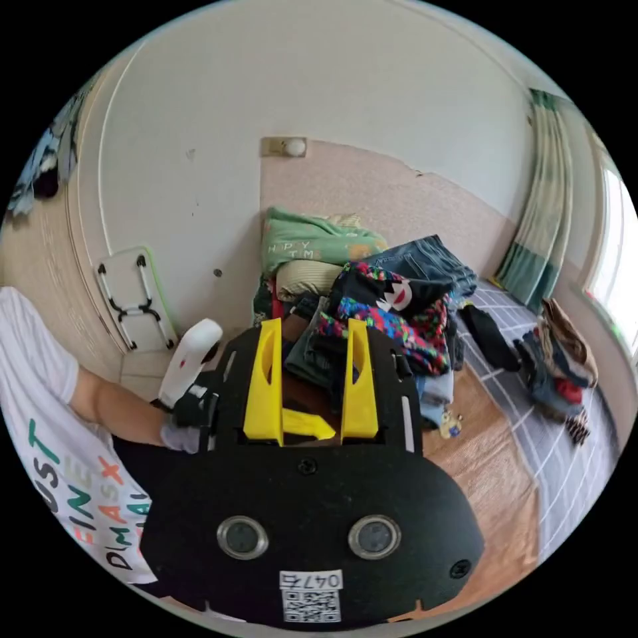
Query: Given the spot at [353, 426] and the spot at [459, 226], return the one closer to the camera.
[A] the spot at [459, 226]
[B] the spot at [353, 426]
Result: B
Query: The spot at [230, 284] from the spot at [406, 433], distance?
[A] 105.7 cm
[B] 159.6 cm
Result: A
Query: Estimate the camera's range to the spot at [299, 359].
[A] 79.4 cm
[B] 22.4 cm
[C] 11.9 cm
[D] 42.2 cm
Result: D
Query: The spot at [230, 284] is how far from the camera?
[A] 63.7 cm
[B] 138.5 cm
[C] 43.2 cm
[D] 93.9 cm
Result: D
